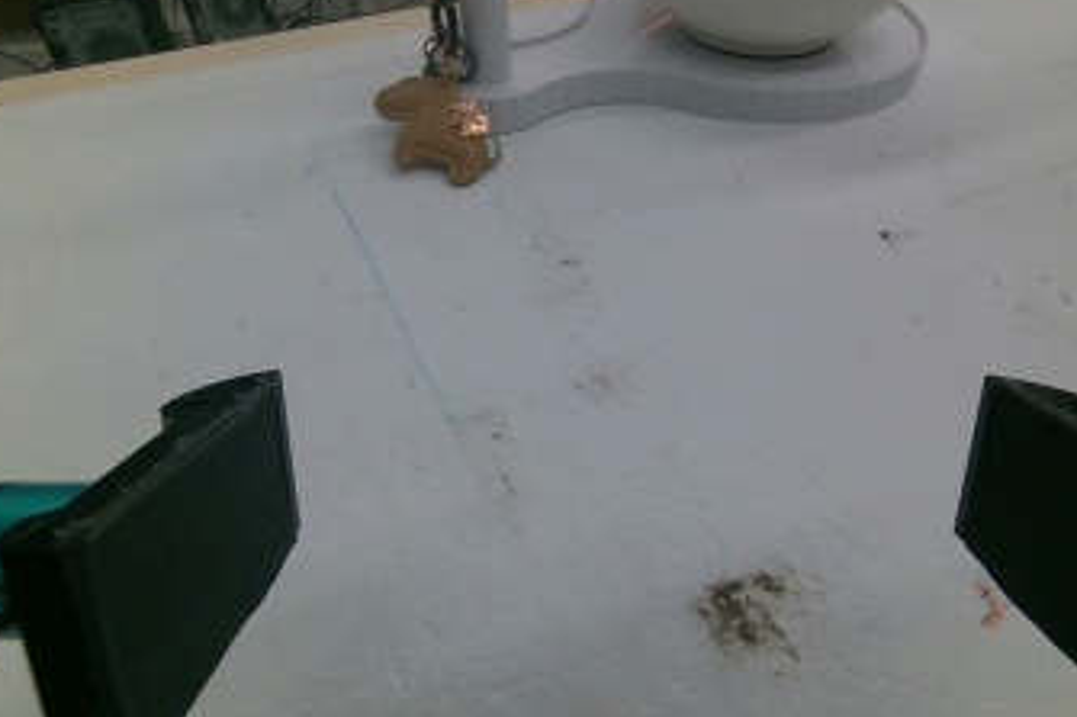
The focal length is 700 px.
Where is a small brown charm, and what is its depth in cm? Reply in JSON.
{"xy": [445, 130], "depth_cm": 27.4}
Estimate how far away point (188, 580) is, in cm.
6.7
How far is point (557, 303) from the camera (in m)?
0.224
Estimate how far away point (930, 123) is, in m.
0.304
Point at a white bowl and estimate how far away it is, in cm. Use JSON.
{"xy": [753, 17], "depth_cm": 28.8}
